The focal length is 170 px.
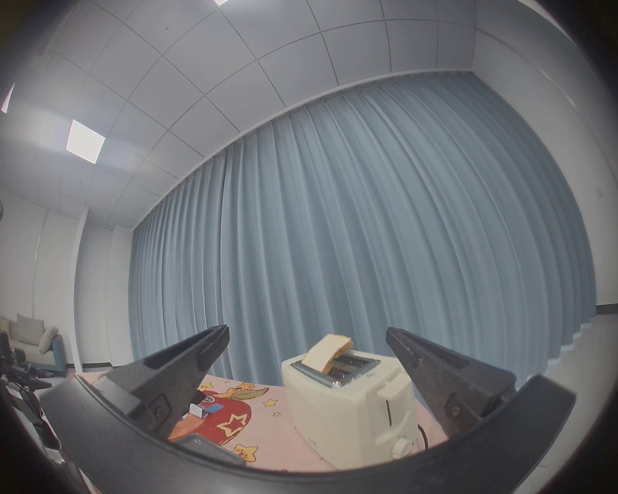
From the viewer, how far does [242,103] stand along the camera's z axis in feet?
4.274

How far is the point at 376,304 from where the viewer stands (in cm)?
82.6

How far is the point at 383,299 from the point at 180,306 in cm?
184.4

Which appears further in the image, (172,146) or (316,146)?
(172,146)

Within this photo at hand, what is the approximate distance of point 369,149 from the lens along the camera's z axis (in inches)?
40.80

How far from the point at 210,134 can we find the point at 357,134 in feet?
5.323

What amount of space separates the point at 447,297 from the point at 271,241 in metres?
1.125

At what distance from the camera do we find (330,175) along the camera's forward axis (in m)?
1.075

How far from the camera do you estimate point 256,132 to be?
5.184 feet

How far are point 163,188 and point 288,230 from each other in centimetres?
244.3

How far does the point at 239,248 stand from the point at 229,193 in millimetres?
612

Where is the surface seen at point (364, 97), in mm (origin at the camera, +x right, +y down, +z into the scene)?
(511, -1372, 1164)

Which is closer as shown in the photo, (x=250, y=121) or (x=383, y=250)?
(x=383, y=250)

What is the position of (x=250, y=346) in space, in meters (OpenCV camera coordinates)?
(-0.399, 0.678, 1.009)

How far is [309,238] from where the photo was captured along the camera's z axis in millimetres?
1055

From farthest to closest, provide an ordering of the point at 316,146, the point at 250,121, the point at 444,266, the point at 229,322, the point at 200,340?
the point at 250,121 → the point at 316,146 → the point at 229,322 → the point at 444,266 → the point at 200,340

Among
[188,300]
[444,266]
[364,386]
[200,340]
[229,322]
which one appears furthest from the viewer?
[188,300]

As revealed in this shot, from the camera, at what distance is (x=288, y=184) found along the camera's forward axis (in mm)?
1226

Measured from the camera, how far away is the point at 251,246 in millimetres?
1238

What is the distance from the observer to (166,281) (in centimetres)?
160.8

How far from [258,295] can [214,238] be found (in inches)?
26.80

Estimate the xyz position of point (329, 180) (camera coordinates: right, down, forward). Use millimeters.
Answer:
(138, -460, 1094)

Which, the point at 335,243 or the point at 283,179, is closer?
the point at 335,243
